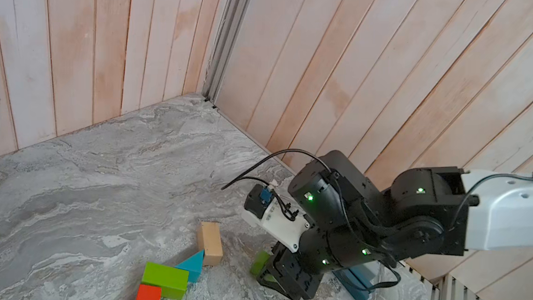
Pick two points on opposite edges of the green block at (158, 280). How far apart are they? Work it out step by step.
True size ≈ 5.8 cm
Opposite edges: (143, 277), (186, 286)
Size in the image = sqrt((186 - 143)^2 + (286 - 277)^2) = 44 px
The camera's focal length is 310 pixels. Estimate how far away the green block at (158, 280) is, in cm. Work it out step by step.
Depth = focal length * true size / size in the image = 310 * 5.8 / 44 = 40.9 cm
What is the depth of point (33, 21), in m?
0.41
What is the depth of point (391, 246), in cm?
33.8
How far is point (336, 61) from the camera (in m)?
0.68
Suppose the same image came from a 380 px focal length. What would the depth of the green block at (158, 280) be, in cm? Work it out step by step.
Depth = focal length * true size / size in the image = 380 * 5.8 / 44 = 50.1 cm
